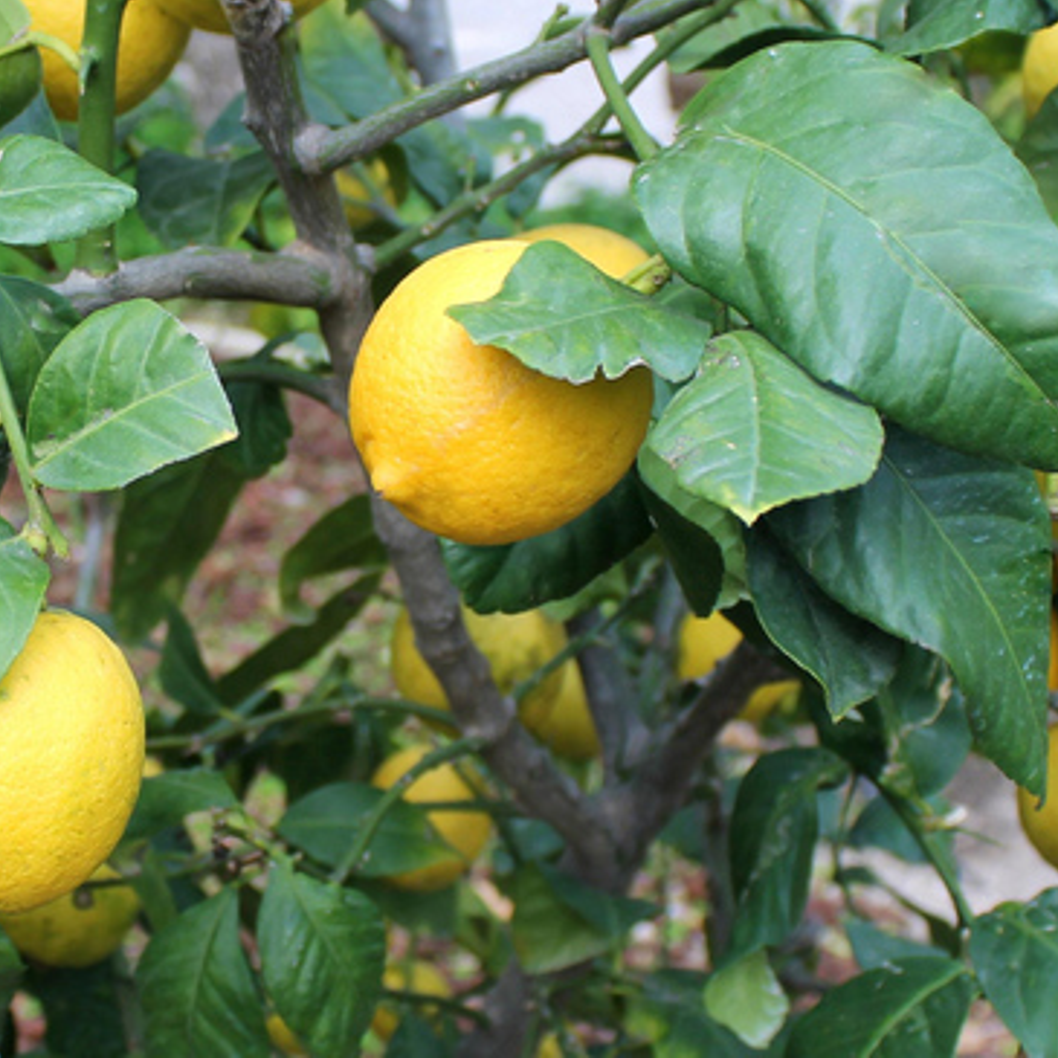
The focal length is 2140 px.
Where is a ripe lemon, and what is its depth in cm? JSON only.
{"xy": [482, 413], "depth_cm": 44.5}
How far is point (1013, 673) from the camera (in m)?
0.443
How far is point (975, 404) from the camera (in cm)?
40.4
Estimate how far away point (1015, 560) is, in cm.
44.7
